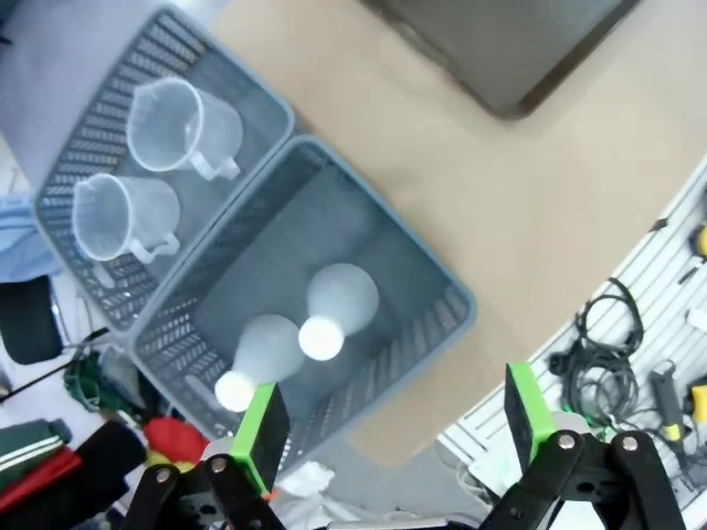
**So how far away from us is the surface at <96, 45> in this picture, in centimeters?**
137.6

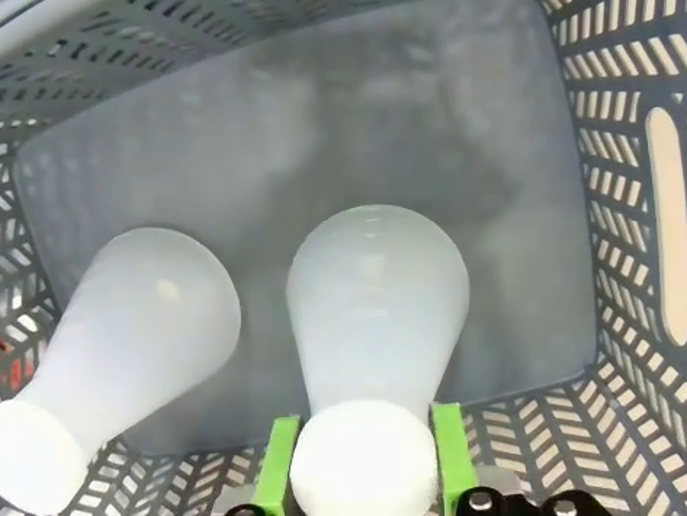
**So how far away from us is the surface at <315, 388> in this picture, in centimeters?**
15.1

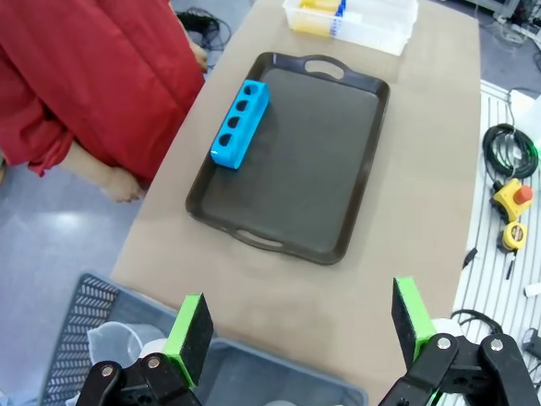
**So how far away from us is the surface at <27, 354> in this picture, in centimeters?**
138.7

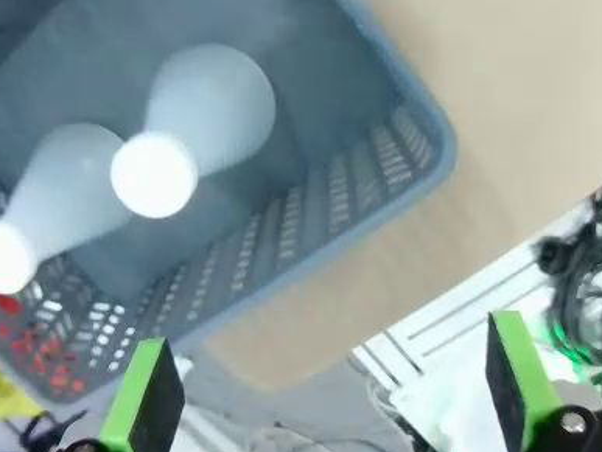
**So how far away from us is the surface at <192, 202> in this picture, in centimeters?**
39.7

